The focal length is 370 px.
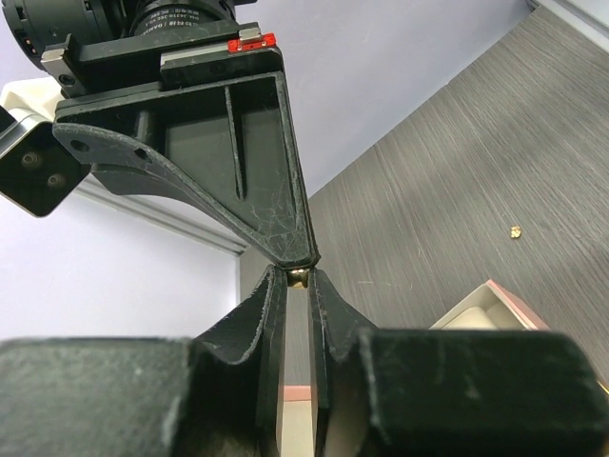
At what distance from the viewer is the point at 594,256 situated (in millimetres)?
351

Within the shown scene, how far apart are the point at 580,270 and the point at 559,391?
0.405 m

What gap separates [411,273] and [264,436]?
0.458 m

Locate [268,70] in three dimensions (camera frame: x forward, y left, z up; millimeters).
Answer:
(156, 15, 67)

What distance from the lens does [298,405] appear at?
0.357m

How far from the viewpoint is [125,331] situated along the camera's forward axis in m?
0.618

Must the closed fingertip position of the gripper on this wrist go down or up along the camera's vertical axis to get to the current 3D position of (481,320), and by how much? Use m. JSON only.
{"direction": "down", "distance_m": 0.063}

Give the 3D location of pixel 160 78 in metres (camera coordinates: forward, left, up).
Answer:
(0.165, 0.065, 0.068)

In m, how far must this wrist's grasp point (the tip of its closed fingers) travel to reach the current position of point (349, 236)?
0.472

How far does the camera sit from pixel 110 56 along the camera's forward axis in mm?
155

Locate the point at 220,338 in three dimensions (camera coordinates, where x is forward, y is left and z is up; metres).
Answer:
(0.078, 0.018, -0.022)

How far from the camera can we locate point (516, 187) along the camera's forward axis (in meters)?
0.434

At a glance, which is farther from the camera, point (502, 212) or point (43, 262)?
point (43, 262)

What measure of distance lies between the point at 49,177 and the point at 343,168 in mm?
591

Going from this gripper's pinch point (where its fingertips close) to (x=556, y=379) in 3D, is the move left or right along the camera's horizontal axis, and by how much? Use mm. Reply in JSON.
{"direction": "right", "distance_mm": 25}

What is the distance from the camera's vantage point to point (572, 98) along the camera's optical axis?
423 mm

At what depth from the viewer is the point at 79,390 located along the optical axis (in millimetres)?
31

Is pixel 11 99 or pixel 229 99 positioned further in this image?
pixel 11 99

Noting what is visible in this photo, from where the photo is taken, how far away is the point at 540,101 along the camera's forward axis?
0.450m

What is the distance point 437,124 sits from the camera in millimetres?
563

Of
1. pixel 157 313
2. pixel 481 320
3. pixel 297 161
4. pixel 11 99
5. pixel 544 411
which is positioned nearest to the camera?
pixel 544 411

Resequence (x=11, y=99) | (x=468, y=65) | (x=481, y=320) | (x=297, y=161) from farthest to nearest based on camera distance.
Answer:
(x=468, y=65), (x=481, y=320), (x=11, y=99), (x=297, y=161)

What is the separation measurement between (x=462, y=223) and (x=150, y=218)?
598mm

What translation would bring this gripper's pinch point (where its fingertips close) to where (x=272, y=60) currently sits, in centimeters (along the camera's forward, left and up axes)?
(0.3, 1.0, 8.8)

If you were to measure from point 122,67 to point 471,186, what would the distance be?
43.4 cm

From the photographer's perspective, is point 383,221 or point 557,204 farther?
point 383,221

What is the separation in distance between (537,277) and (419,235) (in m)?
0.160
